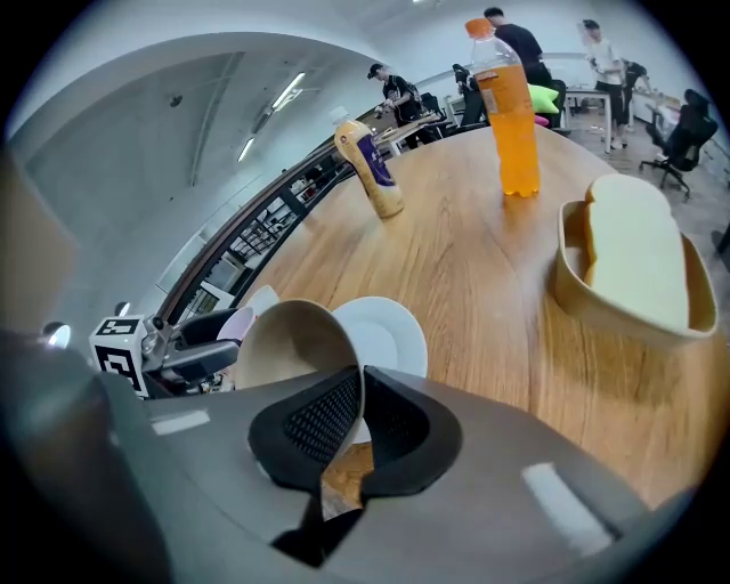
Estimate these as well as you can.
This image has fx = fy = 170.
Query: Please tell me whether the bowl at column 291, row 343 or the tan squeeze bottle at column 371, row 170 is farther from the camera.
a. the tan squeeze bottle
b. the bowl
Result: a
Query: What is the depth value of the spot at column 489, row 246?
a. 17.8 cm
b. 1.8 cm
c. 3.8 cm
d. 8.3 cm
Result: a
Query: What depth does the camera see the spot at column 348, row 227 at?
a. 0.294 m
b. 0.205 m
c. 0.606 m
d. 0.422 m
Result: d
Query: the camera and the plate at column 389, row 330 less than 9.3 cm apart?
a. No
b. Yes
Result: a
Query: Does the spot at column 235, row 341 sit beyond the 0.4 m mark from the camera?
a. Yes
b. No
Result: b
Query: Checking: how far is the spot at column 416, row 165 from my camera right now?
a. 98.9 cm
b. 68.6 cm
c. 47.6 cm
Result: c
